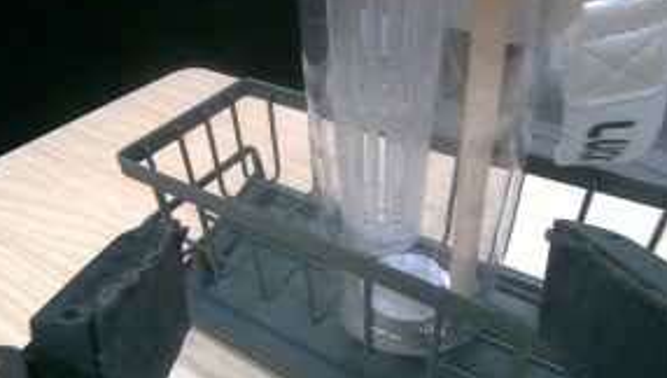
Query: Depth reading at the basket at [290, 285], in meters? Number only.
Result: 0.260
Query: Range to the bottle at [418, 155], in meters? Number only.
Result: 0.145
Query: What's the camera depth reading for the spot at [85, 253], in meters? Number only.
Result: 0.325
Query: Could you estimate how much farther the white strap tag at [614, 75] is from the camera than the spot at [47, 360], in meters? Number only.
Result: 0.075
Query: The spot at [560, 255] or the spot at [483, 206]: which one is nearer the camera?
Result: spot at [560, 255]
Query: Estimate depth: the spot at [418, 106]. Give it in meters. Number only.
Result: 0.137
